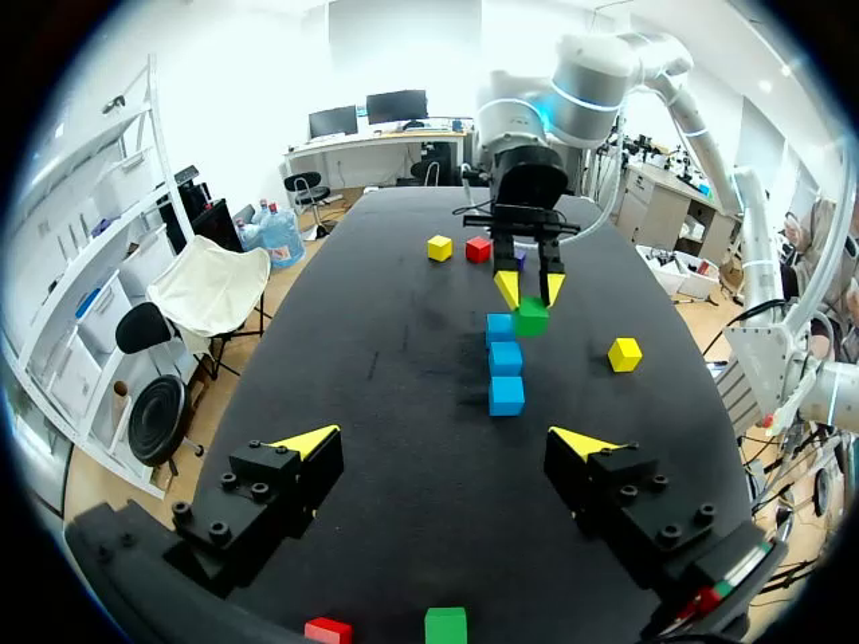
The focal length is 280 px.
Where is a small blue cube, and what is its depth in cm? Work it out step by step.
Location: (505, 388)
Endpoints: (507, 377), (507, 415)
Size in pixels = 415 - 377 = 38 px
Physical size ≈ 3.8 cm
Depth = focal length * physical size / size in pixels = 280 * 3.8 / 38 = 28.0 cm
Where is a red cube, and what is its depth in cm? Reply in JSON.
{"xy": [478, 248], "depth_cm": 44.7}
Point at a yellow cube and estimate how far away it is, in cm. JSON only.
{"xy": [624, 354], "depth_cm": 28.6}
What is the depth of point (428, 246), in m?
0.463
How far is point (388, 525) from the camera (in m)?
0.202
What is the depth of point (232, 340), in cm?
132.5
